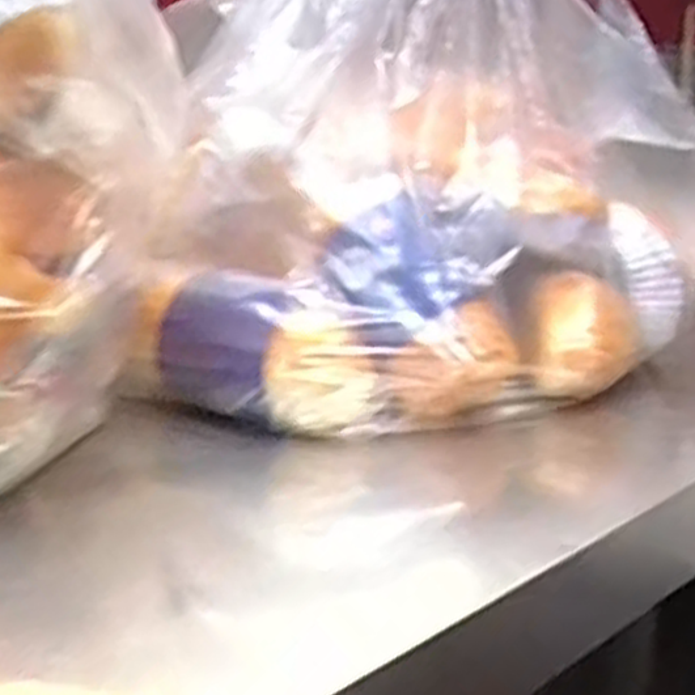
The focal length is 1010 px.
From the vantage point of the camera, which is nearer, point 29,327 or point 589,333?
point 29,327

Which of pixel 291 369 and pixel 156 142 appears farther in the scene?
pixel 291 369

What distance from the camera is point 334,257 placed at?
0.49 metres

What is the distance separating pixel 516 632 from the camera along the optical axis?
0.56 meters

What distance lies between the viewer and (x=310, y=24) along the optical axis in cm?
52.3

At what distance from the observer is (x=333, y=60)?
19.26 inches

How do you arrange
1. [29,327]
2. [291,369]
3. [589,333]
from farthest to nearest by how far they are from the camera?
[589,333], [291,369], [29,327]

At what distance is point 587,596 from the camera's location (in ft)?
1.74

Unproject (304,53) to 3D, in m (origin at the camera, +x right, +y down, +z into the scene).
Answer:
(-0.022, -0.151, 0.510)

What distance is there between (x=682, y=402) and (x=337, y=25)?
315mm

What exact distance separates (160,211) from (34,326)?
0.17 metres

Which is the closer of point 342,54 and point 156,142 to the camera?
point 156,142

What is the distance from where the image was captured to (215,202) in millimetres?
516

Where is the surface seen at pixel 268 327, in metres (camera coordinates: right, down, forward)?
(-0.036, -0.009, 0.466)

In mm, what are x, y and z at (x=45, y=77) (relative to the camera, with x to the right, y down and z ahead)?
(-107, -96, 352)

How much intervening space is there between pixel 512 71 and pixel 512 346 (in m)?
0.14

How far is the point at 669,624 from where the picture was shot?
520mm

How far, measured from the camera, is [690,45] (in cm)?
186.6

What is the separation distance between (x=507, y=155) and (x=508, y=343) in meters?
0.09

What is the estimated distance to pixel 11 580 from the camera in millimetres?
410

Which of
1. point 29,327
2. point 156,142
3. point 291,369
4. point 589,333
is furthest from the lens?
point 589,333

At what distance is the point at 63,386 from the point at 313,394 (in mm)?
115

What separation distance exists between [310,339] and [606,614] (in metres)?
0.22
